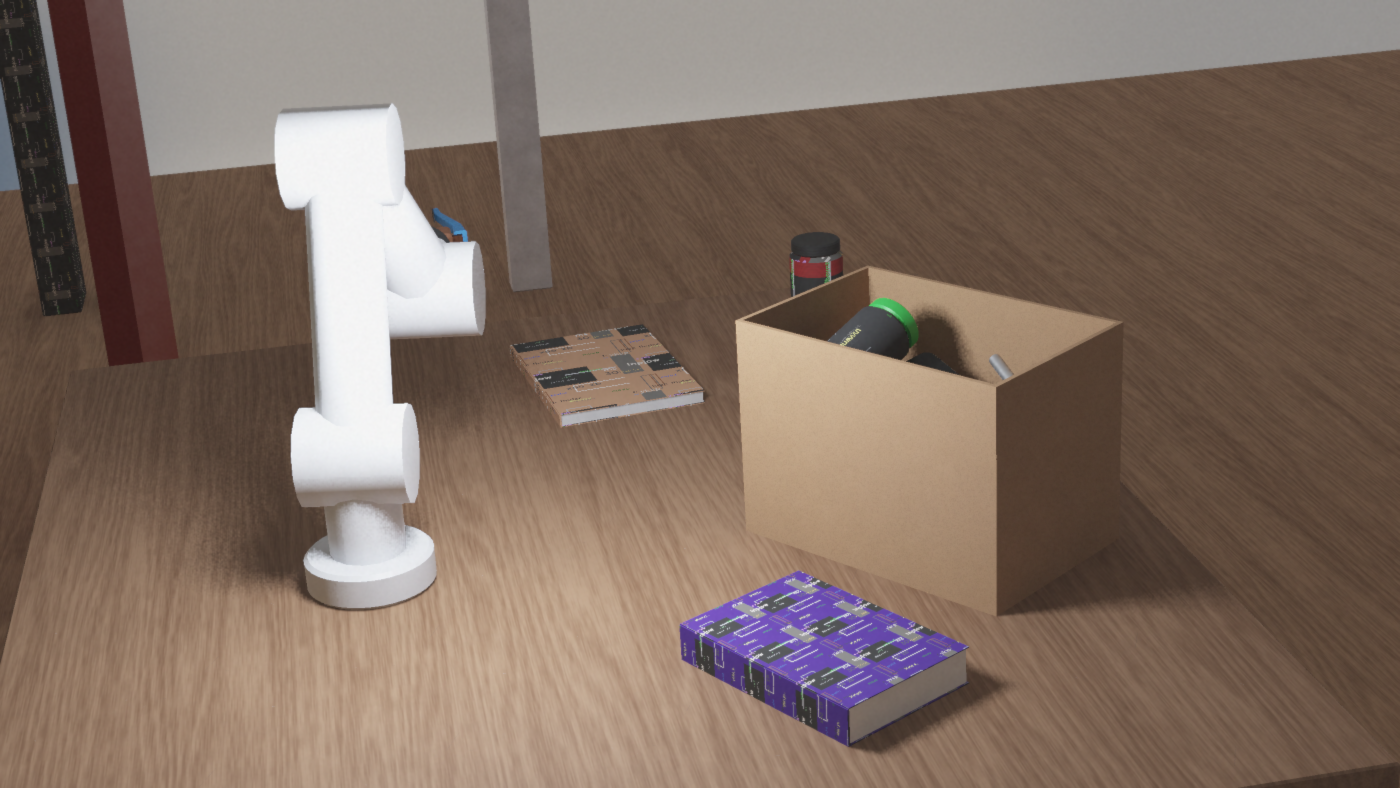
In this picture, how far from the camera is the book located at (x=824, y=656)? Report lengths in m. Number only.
1.72
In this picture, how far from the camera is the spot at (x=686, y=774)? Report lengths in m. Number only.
1.63
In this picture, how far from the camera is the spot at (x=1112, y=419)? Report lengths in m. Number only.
1.92
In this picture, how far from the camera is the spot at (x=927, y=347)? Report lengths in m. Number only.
2.07
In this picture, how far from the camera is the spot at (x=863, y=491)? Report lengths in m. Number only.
1.91
